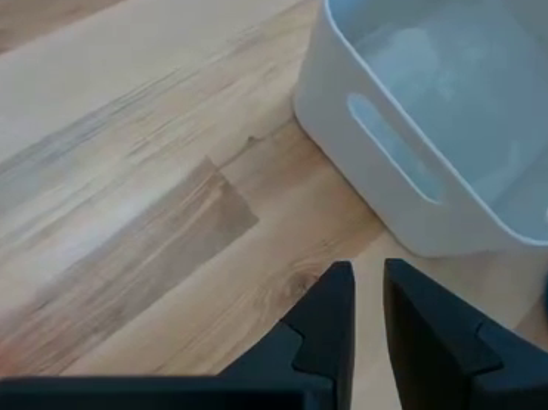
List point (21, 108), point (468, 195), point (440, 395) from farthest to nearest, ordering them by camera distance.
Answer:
point (21, 108) > point (468, 195) > point (440, 395)

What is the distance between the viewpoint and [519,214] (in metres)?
0.24

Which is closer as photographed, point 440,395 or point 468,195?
point 440,395

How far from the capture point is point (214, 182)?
24.2cm

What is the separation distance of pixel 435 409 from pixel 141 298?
0.563 ft

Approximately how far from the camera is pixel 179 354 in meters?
0.22

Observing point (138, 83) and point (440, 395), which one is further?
point (138, 83)

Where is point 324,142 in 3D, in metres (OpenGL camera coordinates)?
(0.027, 0.033, -0.248)

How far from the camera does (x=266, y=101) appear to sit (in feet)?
0.85

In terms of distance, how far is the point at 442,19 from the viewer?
0.989 feet

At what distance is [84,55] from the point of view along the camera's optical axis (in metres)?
0.24

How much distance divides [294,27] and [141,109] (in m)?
0.10

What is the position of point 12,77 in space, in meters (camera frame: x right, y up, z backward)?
(-0.120, 0.059, -0.231)

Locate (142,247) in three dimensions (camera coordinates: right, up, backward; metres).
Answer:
(-0.059, -0.019, -0.226)

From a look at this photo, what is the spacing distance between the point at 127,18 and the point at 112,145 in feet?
0.23

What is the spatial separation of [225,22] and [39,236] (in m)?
0.14

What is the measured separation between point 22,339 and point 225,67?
0.523 ft

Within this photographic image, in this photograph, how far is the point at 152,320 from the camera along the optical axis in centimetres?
21.9

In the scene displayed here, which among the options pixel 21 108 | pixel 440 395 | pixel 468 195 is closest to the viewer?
pixel 440 395

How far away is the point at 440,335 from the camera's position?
0.220 ft

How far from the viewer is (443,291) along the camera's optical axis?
0.08 meters

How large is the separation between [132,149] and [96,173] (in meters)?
0.02

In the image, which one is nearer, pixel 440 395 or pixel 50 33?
pixel 440 395
